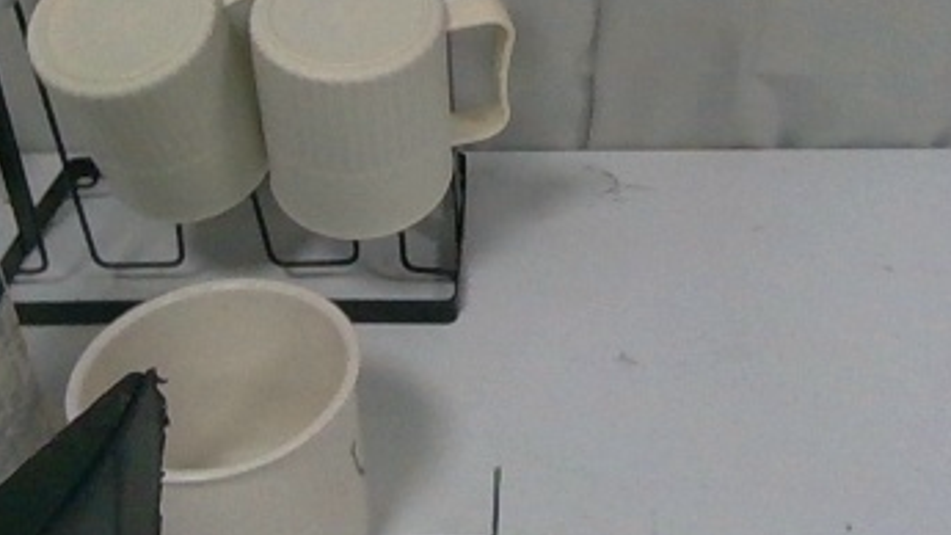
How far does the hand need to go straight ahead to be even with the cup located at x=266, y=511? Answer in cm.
15.6 centimetres forward.
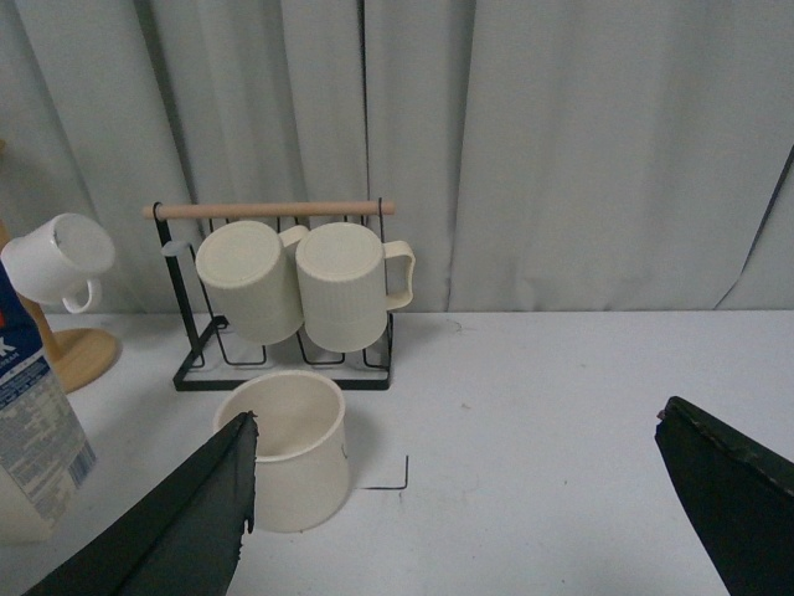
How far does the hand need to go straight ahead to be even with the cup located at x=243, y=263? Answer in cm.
30.4 centimetres forward.
